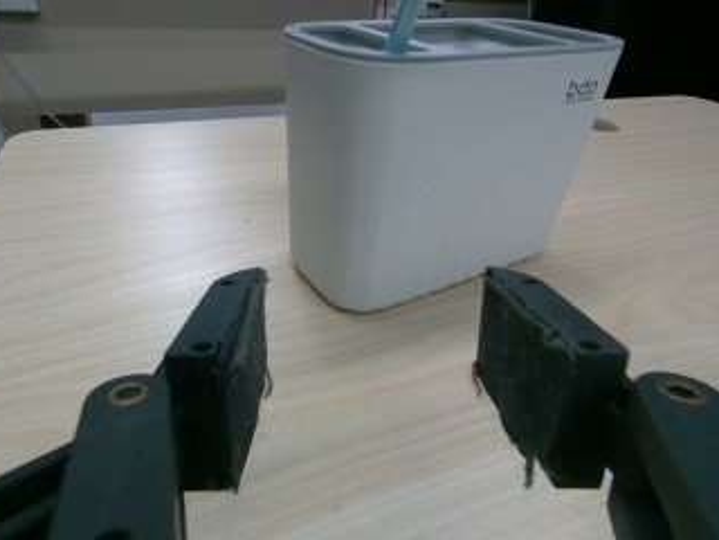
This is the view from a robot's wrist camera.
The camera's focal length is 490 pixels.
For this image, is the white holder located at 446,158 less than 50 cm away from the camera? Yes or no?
yes
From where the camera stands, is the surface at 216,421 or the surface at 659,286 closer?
The surface at 216,421.
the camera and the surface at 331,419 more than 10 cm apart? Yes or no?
yes
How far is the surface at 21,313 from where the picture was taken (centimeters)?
Looks like 20.3 cm.
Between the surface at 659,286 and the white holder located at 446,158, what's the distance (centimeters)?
I get 15.3 cm.
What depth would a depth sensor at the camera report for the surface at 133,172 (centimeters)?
I'd estimate 33.3 cm.
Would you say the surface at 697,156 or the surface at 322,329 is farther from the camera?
Probably the surface at 697,156.
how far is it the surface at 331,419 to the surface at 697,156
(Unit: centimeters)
45.1 cm or so.
